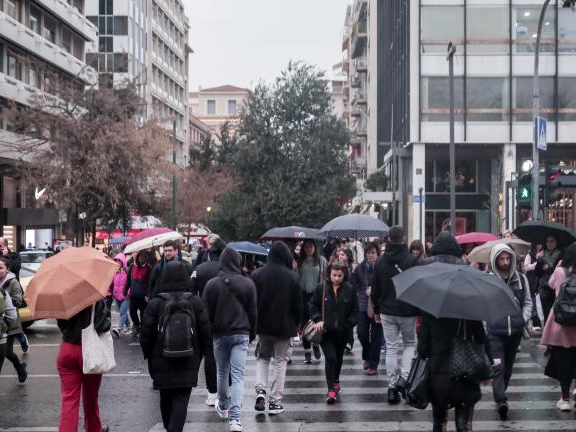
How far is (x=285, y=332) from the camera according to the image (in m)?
9.52

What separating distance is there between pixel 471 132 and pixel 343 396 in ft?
102

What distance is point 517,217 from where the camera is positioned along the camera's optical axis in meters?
34.2

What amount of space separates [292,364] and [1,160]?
30.2 m

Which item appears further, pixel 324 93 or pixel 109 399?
pixel 324 93

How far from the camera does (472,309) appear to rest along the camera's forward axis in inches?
260

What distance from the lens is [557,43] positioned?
40179mm

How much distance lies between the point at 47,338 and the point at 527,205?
11.6 metres

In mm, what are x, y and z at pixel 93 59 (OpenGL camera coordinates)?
(-13504, 10867, -60735)

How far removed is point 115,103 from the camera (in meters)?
37.7

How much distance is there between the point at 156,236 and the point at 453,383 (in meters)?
9.32

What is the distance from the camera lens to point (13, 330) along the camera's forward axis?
9204 mm

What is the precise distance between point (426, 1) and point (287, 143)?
36.3 ft

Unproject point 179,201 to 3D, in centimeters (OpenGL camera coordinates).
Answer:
(-814, 109, -6561)

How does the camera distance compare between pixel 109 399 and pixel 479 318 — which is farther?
pixel 109 399

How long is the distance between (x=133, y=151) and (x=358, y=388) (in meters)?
27.6

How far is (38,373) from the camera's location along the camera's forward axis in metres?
12.5

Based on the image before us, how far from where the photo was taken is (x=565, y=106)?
40.0m

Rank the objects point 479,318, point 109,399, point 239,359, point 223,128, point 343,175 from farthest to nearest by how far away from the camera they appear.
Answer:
point 223,128 > point 343,175 > point 109,399 > point 239,359 > point 479,318

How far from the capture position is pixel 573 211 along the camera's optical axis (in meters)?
39.2

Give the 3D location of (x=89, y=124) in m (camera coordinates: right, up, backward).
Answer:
(-8.38, 3.86, -36.92)

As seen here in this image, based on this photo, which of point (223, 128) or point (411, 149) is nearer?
point (411, 149)

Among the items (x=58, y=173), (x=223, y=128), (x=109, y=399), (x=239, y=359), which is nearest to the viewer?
(x=239, y=359)
